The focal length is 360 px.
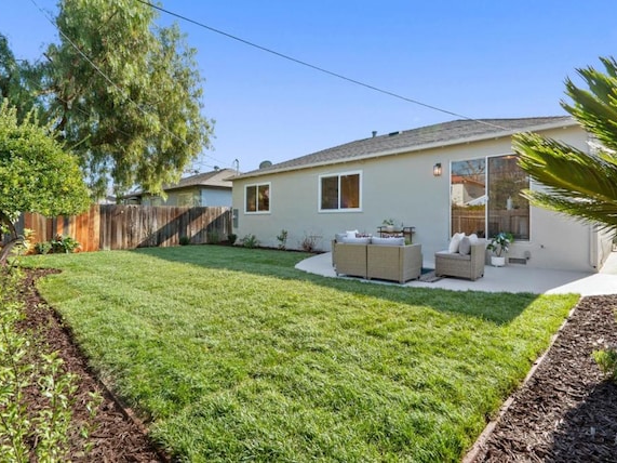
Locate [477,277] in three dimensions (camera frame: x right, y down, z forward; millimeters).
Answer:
(3199, 872, 6703)

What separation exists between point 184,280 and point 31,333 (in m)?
3.02

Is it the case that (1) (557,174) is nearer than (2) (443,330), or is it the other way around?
(1) (557,174)

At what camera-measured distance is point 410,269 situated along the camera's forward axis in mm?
6600

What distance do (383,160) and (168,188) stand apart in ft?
55.1

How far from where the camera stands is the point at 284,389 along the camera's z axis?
2.59 m

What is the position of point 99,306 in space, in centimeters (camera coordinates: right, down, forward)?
(-272, 98, 467)

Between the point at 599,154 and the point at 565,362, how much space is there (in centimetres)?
187

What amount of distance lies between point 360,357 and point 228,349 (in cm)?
122

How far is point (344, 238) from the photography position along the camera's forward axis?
743 centimetres

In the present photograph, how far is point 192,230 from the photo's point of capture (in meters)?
15.1

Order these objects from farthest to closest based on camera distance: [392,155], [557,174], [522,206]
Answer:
[392,155]
[522,206]
[557,174]

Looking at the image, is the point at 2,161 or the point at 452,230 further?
the point at 452,230

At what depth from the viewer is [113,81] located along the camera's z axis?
1106 centimetres

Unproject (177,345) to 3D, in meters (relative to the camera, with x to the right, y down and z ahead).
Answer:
(-1.25, 1.09, 3.40)

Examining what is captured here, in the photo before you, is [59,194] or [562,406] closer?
[562,406]

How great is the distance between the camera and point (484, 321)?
4.02 metres

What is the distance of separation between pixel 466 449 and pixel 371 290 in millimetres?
3657

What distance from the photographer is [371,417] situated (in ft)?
7.38

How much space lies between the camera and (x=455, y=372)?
2797 mm

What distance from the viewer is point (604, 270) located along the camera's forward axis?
296 inches

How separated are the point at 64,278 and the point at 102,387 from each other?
15.4 ft

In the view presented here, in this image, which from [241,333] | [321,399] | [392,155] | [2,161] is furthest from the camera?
[392,155]
